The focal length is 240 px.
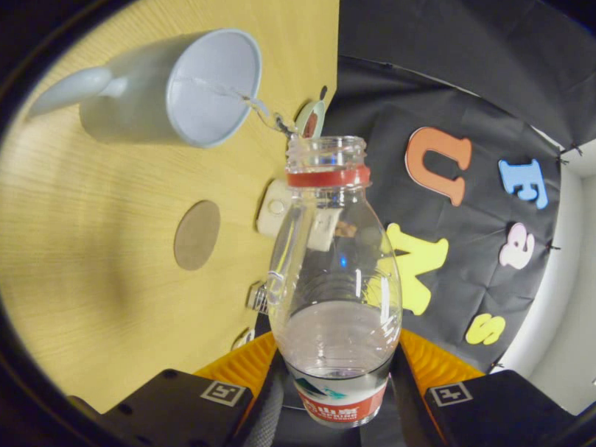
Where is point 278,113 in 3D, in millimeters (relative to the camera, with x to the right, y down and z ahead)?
(-52, -279, 487)

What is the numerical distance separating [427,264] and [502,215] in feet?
1.619

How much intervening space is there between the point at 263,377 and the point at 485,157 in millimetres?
1193

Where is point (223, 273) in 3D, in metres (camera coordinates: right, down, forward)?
(-0.157, 0.115, 0.475)

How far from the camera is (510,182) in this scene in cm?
81.2

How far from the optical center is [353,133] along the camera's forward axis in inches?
32.26

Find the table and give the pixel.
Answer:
(81,257)

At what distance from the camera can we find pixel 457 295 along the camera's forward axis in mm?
819

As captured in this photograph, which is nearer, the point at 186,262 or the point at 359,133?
the point at 186,262

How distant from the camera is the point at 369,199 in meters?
0.814

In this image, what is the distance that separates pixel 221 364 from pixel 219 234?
35.2 centimetres

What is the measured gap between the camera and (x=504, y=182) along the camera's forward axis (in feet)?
2.667

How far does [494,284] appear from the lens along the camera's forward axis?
819 millimetres

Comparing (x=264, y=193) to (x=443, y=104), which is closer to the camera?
(x=264, y=193)

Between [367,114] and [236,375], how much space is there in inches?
38.11

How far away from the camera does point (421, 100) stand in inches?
31.63

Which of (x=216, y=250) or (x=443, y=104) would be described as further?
(x=443, y=104)

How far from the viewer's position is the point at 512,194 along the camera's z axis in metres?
0.811
